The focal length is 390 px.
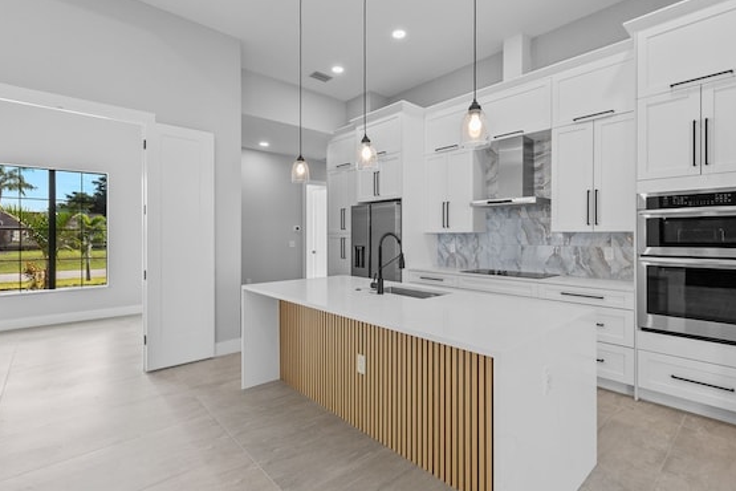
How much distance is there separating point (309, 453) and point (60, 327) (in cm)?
495

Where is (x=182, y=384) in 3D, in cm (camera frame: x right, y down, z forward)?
(-155, 115, 323)

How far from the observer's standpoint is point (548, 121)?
11.4ft

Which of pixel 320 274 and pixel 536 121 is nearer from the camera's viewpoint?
pixel 536 121

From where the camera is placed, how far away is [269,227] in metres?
7.32

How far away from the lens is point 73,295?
568 cm

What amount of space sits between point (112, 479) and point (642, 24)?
14.1 ft

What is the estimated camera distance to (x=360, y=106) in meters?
5.63

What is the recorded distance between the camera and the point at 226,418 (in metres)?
2.60

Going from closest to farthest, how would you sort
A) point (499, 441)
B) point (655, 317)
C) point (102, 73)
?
point (499, 441), point (655, 317), point (102, 73)

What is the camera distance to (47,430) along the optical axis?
8.01 ft

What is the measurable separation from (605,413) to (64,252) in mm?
6959

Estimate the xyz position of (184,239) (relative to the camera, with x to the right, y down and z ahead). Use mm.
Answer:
(-1776, -59, 3758)

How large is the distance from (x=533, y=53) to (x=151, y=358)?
4.79 m

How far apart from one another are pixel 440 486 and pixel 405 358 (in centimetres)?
62

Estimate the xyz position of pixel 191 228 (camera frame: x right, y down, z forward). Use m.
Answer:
(-1.73, -0.16, 3.80)

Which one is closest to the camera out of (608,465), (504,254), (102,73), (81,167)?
(608,465)

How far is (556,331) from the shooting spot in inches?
64.3

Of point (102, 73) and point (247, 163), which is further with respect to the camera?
point (247, 163)

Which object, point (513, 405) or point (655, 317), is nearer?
point (513, 405)

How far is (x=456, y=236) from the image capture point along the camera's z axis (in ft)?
15.6

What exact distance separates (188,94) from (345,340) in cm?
292

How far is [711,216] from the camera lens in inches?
98.5
